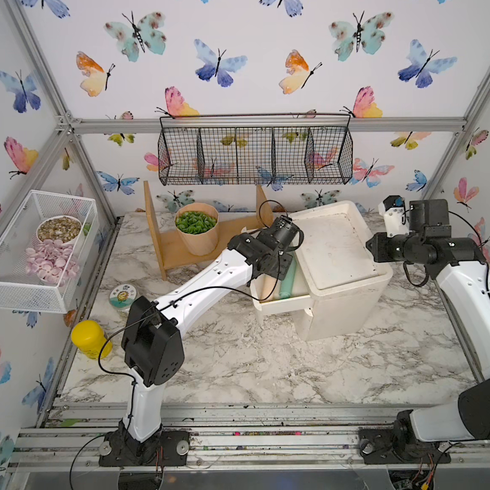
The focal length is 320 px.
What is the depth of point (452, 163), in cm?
104.3
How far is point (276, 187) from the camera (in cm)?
119.3
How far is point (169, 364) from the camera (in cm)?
50.3
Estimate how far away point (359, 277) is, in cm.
76.0
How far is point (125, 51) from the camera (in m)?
0.823
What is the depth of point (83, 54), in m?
0.827
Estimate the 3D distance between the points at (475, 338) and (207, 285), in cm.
41.8
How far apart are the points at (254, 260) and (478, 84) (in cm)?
83.6
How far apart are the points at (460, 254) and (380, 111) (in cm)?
60.0
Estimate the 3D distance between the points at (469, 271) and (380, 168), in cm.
68.7
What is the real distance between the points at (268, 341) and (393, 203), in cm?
50.3
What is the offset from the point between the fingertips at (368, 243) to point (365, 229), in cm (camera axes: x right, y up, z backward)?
-0.2, 3.6, -1.6
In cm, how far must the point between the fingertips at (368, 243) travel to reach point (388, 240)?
10.9
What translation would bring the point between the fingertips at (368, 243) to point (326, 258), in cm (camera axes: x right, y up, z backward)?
-10.6, -3.8, 0.2
